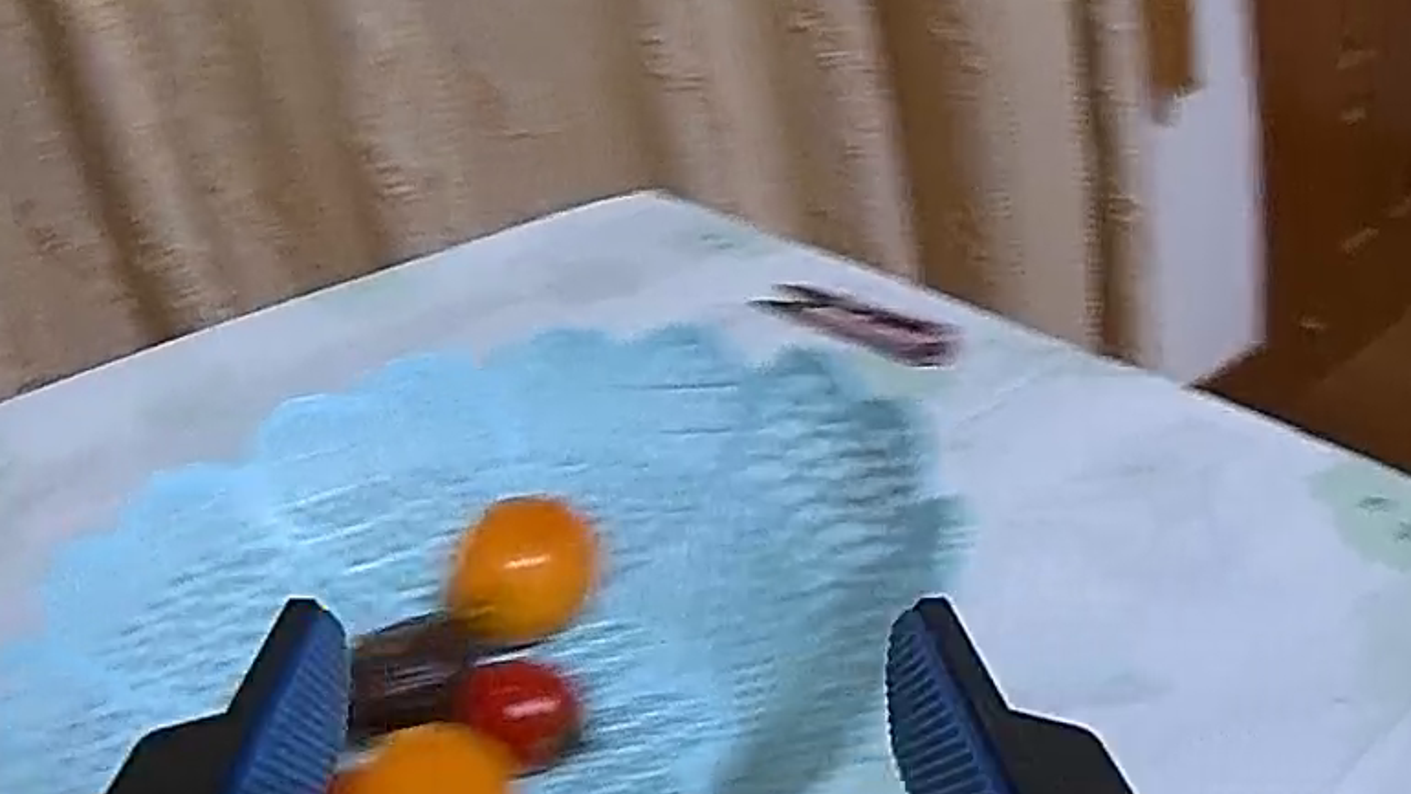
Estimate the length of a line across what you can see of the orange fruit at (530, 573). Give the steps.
Real size ≈ 3.3 cm
Endpoints: (467, 532), (580, 607)
Apparent size = √((580 − 467)² + (607 − 532)²) = 136 px
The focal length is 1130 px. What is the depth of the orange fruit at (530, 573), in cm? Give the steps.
Distance = focal length × real size / apparent size = 1130 × 3.3 / 136 = 27.4 cm
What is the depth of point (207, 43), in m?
0.739
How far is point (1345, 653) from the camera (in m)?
0.200
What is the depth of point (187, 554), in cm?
28.4
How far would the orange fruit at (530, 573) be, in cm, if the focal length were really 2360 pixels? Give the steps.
Distance = focal length × real size / apparent size = 2360 × 3.3 / 136 = 57.3 cm
